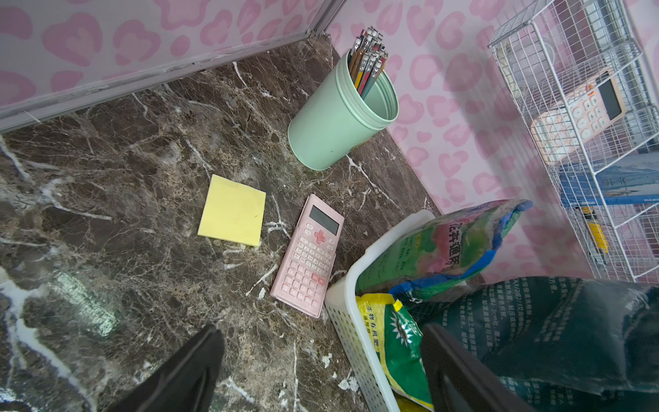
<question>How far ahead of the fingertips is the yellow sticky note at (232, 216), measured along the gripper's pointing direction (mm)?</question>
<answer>201</answer>
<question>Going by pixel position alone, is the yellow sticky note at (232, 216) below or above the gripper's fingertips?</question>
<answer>above</answer>
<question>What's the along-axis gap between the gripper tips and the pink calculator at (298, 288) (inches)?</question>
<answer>6.9</answer>
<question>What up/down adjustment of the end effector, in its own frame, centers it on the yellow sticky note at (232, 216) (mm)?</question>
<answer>61 down</answer>
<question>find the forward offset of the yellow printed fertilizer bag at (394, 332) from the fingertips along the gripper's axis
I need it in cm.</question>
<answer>10.7</answer>
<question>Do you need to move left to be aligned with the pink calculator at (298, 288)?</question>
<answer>yep</answer>
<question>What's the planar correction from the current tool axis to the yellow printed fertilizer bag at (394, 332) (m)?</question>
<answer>0.082 right, then 0.147 down</answer>
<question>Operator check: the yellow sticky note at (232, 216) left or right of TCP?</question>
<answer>left</answer>
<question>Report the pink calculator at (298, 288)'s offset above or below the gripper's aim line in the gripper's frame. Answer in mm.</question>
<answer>153 down</answer>
